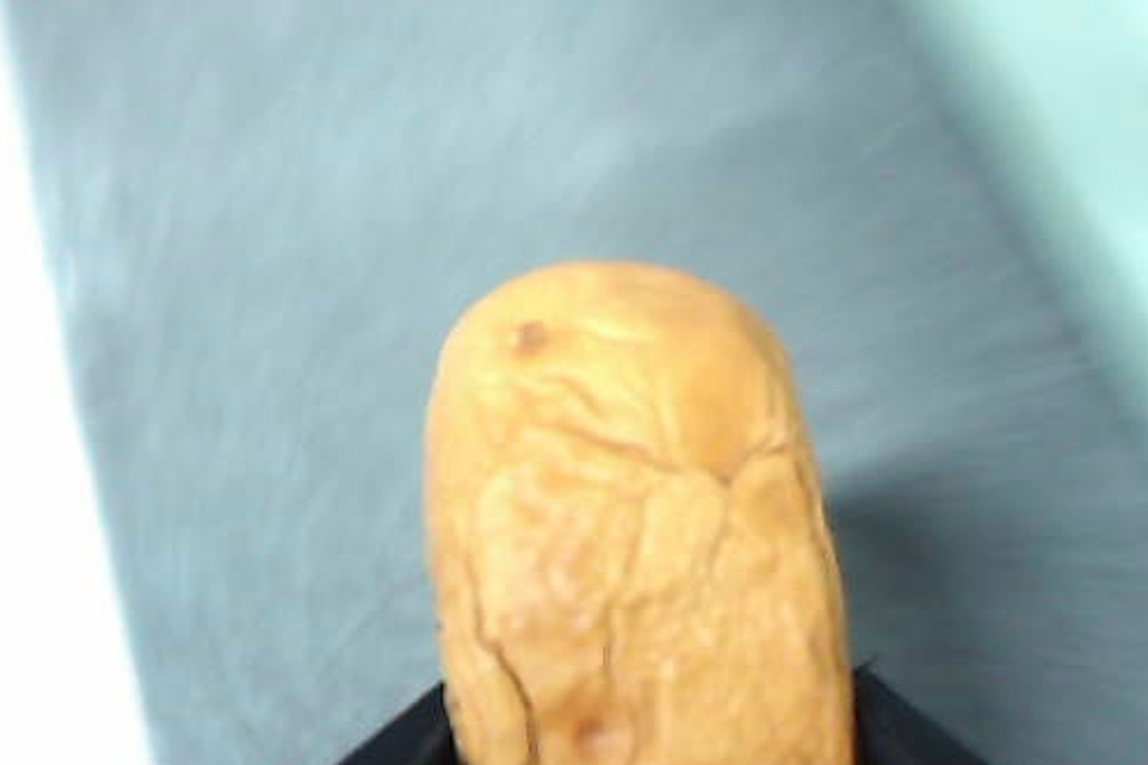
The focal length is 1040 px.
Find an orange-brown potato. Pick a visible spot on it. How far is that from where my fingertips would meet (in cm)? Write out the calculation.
Where the fingertips would meet: at (662, 708), depth ≈ 12.3 cm
Orange-brown potato: at (636, 603), depth ≈ 9.9 cm
Forward = object depth - fingertip depth = 9.9 - 12.3 = -2.4 cm
Right of the fingertips ≈ -0.3 cm
Down from the fingertips ≈ -1.6 cm
Total distance = √(forward² + right² + down²) = √((-2.4)² + (-0.3)² + (-1.6)²) = 2.9 cm
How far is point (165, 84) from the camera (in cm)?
27.3
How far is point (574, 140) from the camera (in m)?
0.255
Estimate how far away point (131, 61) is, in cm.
27.6
